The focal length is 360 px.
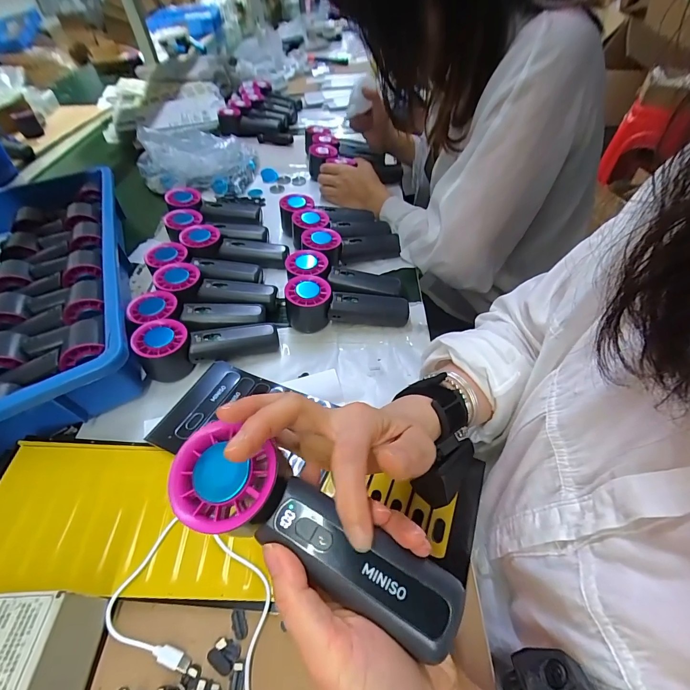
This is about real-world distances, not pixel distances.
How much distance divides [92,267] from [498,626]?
0.609 metres

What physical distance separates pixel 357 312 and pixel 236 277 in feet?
0.594

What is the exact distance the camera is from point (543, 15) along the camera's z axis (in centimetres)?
40.2

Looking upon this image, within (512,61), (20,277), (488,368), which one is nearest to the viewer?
(488,368)

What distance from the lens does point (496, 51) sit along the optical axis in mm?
453

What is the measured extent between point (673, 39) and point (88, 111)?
2.627m

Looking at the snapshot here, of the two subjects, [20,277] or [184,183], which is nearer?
[20,277]

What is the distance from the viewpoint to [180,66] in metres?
0.954

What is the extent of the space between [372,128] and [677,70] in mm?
1985

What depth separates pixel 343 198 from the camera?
0.655 meters

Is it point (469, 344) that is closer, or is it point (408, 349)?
point (469, 344)

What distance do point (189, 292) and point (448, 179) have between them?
1.238 feet

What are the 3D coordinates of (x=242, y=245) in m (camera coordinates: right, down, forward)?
(-0.155, -0.150, 0.539)

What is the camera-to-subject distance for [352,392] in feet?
1.311

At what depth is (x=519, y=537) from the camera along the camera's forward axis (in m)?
0.247

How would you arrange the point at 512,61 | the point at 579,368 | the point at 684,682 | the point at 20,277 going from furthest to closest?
1. the point at 20,277
2. the point at 512,61
3. the point at 579,368
4. the point at 684,682

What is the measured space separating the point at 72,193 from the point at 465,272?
0.725 metres

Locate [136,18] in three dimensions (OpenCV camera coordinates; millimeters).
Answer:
(-693, -1087, 1188)

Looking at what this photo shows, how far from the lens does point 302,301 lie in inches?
16.91

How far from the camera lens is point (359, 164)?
654mm

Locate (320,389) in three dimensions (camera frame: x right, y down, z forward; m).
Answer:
(-0.027, 0.049, 0.396)

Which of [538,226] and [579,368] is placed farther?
[538,226]

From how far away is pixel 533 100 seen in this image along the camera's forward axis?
0.405 m
